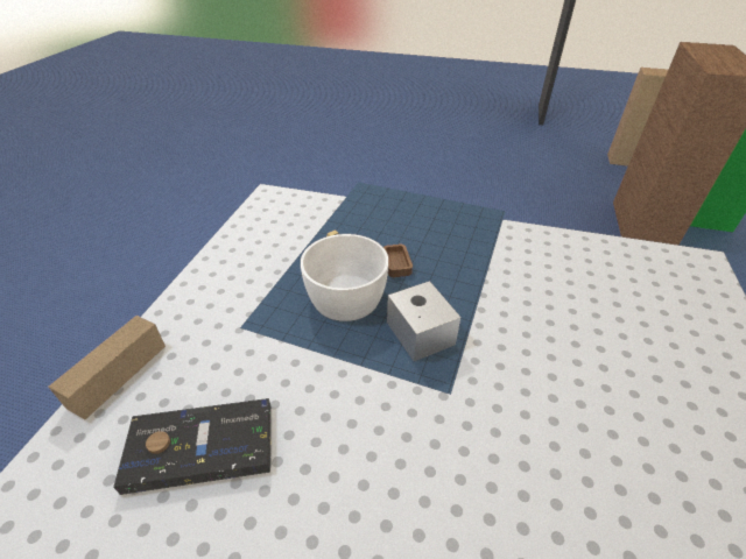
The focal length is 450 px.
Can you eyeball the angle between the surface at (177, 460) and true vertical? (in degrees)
Approximately 90°.
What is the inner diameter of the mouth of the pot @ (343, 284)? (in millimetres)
Approximately 141 mm.
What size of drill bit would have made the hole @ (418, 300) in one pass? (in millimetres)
Approximately 26 mm.
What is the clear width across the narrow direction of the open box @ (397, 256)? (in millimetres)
Approximately 36 mm.
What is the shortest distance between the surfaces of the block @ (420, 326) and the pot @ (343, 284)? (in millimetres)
Approximately 23 mm.
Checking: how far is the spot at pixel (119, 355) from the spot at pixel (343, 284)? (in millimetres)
Approximately 379 mm.
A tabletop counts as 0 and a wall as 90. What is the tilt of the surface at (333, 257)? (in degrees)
Approximately 81°.
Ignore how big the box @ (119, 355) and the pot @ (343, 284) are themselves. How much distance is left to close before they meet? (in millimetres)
Approximately 238 mm.
